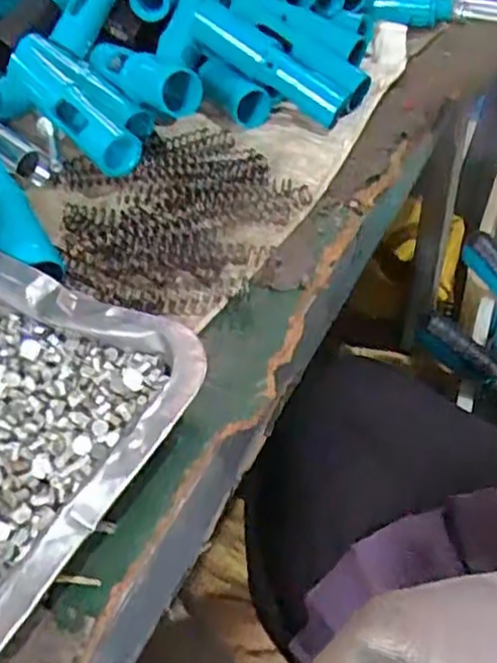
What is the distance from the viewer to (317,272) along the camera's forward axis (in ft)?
1.250

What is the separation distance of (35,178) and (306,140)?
0.589ft

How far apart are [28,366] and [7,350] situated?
1.6 cm

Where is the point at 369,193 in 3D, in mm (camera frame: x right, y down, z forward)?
(77, -88, 436)

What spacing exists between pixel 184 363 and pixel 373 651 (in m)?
0.127

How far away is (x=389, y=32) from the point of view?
568 mm

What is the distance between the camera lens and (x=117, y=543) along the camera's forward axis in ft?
0.887

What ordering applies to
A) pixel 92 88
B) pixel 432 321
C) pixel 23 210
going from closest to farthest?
pixel 23 210, pixel 92 88, pixel 432 321

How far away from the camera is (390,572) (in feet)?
1.287

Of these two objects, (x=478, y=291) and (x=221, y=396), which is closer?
(x=221, y=396)

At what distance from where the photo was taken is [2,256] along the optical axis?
0.341 meters

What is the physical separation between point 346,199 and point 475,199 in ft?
2.693

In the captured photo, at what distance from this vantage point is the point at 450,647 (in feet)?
0.760

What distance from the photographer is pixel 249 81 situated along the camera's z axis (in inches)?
18.55

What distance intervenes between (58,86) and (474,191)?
0.870 m

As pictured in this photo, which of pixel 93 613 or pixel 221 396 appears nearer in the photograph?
pixel 93 613

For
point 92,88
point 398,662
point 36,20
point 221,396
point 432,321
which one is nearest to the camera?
point 398,662

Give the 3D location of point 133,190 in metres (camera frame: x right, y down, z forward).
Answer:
(-0.066, -0.082, 0.402)

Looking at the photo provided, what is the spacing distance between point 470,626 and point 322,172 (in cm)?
28.7

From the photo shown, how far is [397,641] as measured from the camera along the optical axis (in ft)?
0.782

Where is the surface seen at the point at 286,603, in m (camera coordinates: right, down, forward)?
(0.027, 0.185, 0.486)

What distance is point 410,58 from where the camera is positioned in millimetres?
564

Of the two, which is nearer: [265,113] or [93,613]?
[93,613]
